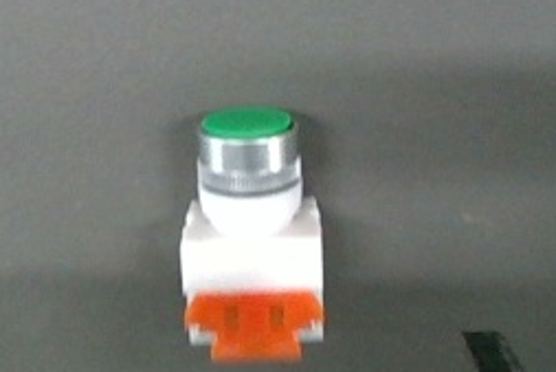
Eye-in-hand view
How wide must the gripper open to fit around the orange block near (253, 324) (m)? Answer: I'd estimate 0.018 metres.
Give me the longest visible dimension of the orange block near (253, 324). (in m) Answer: Looks like 0.034 metres.
